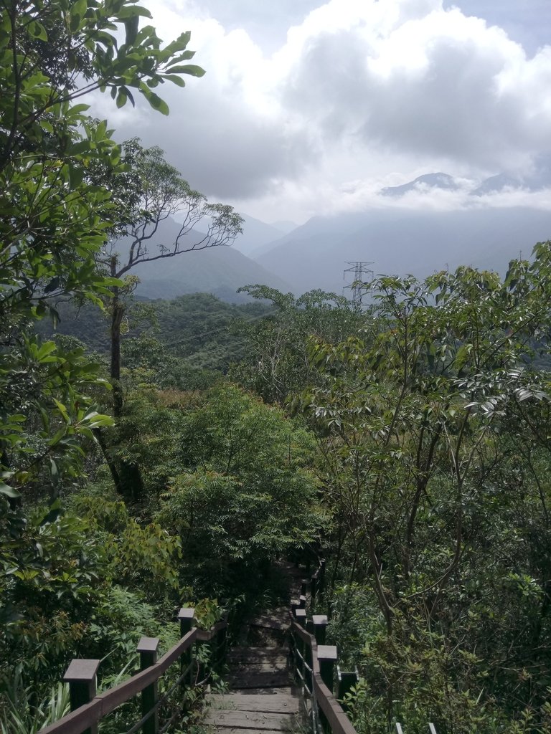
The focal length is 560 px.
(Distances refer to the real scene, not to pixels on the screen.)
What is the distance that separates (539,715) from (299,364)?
18.3 meters

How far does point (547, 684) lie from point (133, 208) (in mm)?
13715

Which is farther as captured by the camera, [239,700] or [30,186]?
[239,700]

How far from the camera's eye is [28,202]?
2.44m

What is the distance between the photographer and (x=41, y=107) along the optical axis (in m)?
2.37

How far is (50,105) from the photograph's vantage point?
2230mm

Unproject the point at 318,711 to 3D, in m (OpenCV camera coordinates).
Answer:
(0.26, 2.06, 3.31)

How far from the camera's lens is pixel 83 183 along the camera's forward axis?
261cm

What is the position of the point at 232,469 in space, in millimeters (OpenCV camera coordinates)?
(-696, 1679, 9055)

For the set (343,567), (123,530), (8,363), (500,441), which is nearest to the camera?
(8,363)

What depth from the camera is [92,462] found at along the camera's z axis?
18.5 m

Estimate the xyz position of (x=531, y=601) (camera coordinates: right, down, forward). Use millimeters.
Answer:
(2024, 1849, 4383)

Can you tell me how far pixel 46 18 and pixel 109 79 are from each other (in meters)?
0.43

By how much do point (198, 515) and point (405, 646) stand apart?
4905 mm

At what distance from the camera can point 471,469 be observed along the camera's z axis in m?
5.08

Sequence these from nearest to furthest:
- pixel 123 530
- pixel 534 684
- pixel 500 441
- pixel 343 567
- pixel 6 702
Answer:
pixel 6 702 → pixel 534 684 → pixel 500 441 → pixel 123 530 → pixel 343 567

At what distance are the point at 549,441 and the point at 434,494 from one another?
4.86 ft

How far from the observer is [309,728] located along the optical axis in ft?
13.7

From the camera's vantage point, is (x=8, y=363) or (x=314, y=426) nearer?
(x=8, y=363)

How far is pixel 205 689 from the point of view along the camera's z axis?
5.07 metres

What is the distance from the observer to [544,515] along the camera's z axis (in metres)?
4.94

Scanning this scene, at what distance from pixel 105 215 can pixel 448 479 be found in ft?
13.3

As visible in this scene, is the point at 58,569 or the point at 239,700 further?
the point at 239,700
